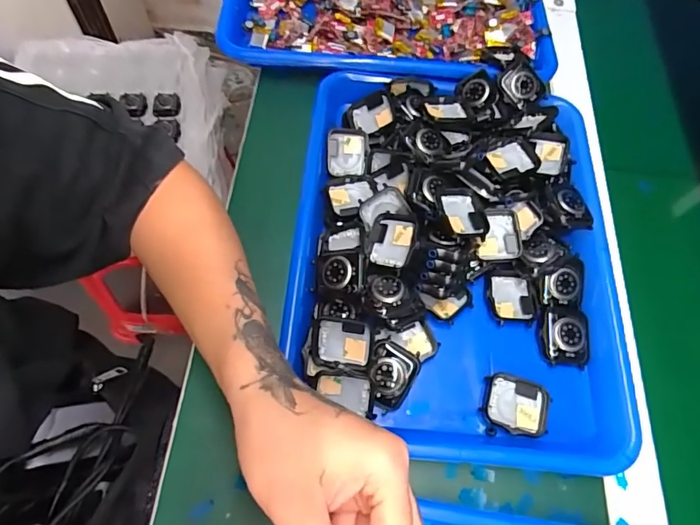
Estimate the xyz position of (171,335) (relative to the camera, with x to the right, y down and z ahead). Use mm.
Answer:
(-366, 150, 963)

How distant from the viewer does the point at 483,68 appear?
17.53 inches

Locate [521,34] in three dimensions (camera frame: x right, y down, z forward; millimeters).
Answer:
(173, -231, 477)

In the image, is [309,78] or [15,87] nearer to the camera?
[15,87]

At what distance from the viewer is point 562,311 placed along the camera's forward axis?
36.3cm

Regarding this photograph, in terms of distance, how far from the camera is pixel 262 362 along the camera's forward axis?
0.26 metres

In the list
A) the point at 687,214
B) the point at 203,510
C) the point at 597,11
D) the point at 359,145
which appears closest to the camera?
the point at 203,510

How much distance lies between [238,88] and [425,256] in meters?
1.23

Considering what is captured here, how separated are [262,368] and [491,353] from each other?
0.601 ft

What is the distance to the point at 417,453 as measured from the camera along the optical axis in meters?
0.30

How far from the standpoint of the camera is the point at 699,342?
0.81 metres

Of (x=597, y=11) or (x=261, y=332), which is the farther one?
(x=597, y=11)

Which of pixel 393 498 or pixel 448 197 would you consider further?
pixel 448 197

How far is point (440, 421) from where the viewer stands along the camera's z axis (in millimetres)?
335

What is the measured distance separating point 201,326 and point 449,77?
0.32 metres

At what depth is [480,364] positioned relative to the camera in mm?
351

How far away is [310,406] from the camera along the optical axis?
239mm

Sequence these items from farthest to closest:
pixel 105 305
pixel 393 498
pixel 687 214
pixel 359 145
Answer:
pixel 105 305 → pixel 687 214 → pixel 359 145 → pixel 393 498

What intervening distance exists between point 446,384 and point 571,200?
18.1 centimetres

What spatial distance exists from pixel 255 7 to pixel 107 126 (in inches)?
9.52

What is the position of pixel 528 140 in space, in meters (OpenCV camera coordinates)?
(0.152, -0.104, 0.400)

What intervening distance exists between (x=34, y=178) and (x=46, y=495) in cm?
27.4

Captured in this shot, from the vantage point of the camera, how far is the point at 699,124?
736mm
